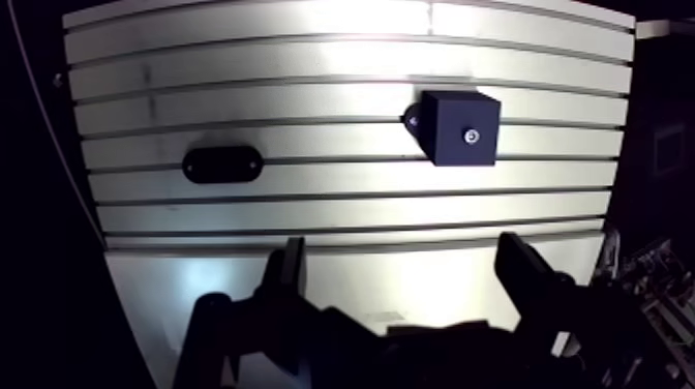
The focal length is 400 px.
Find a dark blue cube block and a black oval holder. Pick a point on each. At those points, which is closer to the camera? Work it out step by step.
Dark blue cube block: pixel (461, 125), depth ≈ 40.6 cm
Black oval holder: pixel (221, 163), depth ≈ 47.1 cm
Depths: 40.6 < 47.1
Closer to the camera: dark blue cube block
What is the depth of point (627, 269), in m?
1.672
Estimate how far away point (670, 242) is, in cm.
164.0
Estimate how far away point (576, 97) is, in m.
0.463
